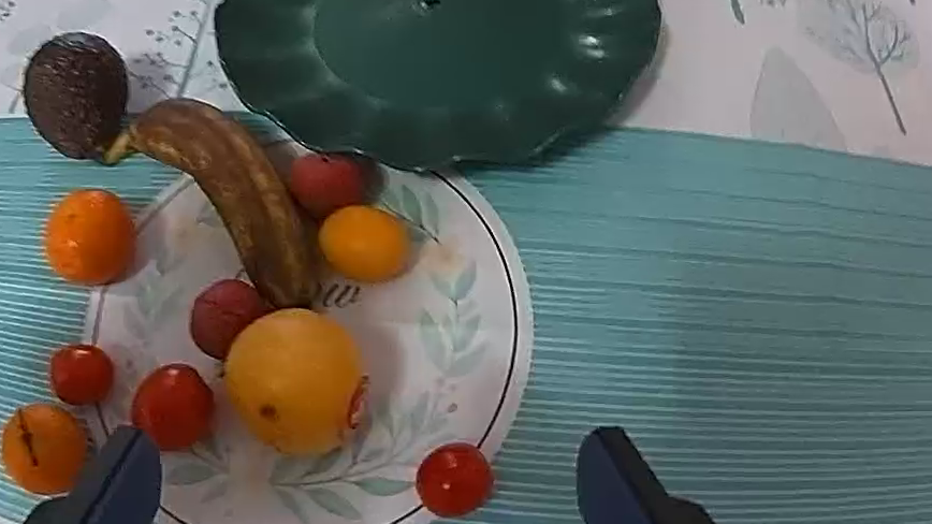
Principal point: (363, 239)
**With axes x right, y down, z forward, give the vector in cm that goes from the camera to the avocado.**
(-15.2, -8.5, 30.6)

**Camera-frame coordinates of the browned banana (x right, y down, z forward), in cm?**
(-5.6, -3.0, 28.0)

